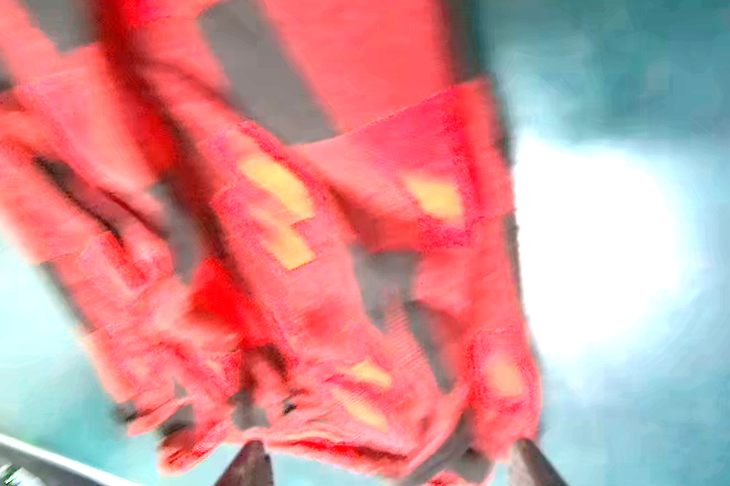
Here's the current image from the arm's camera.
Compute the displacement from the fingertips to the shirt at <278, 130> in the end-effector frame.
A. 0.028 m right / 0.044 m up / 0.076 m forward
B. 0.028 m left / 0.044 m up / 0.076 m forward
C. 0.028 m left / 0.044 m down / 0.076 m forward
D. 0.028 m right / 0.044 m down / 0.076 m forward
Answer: B
